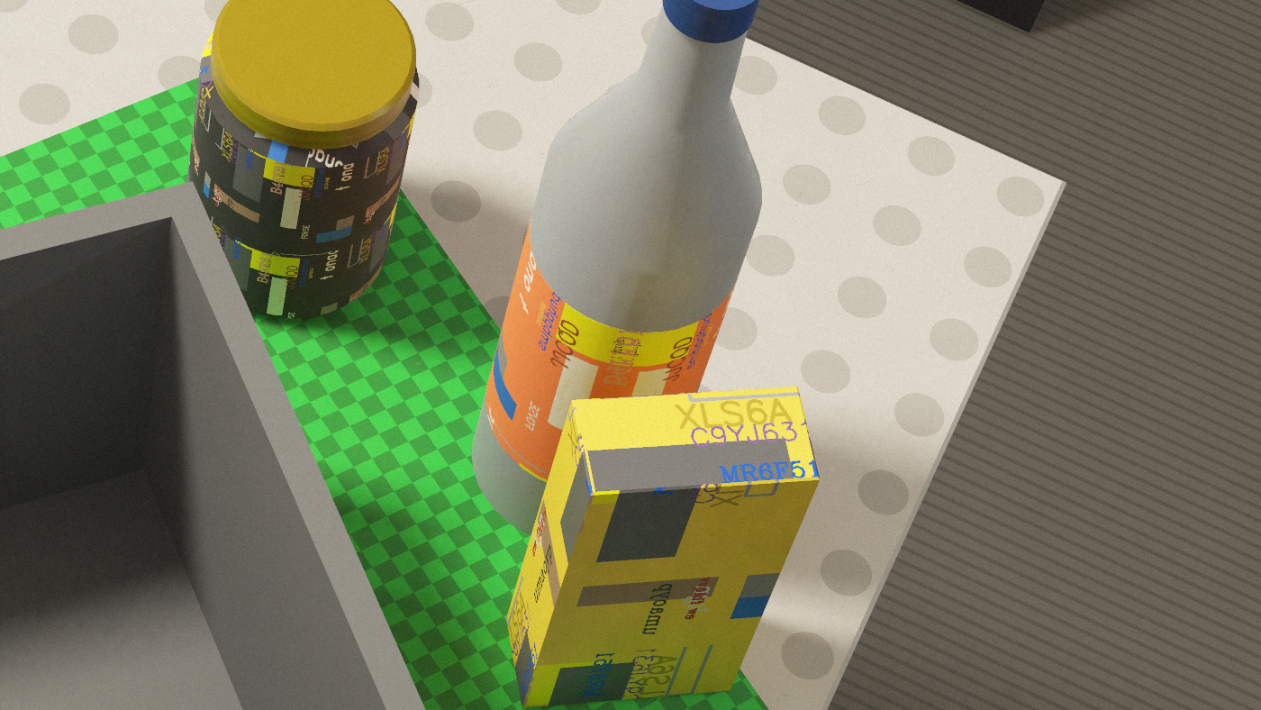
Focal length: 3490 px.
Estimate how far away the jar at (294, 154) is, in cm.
130.5
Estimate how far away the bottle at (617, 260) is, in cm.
121.2
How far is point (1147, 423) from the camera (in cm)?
247.2
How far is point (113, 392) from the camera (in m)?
1.26
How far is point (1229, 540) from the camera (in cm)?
243.0
